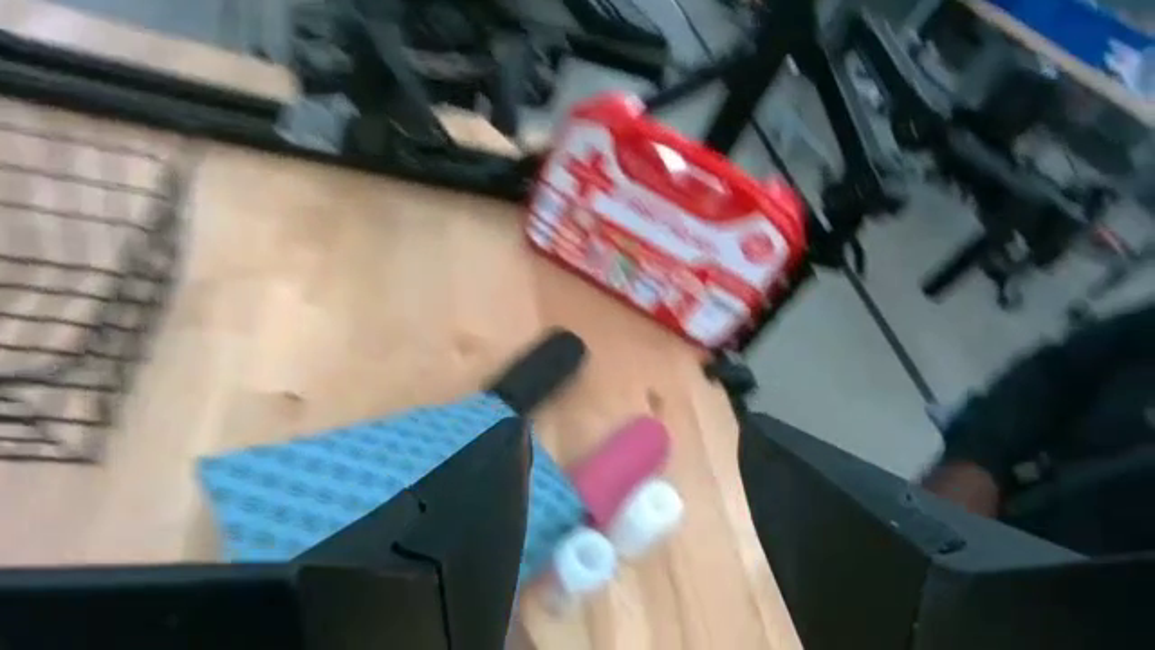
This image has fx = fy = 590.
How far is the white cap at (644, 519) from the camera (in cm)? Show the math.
Physical span ≈ 3.4 cm
Opposite edges: (625, 500), (662, 537)
Apparent span = √((662 - 625)² + (537 - 500)²) = 52 px
Depth = focal length · physical span / apparent span = 590 · 3.4 / 52 = 38.6 cm
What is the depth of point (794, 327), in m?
2.139
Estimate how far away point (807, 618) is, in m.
0.082
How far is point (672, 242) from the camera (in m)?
0.550
